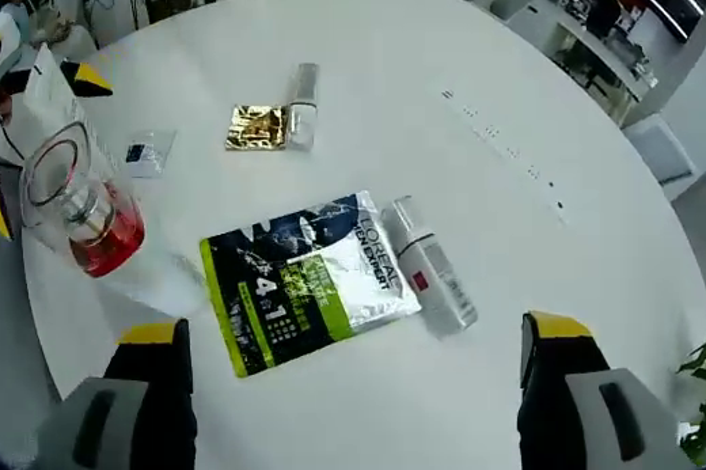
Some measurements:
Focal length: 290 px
the white bottle near (448, 314) observed depth: 20.3 cm
gripper opening for the white bottle near (448, 314): 3.7 cm
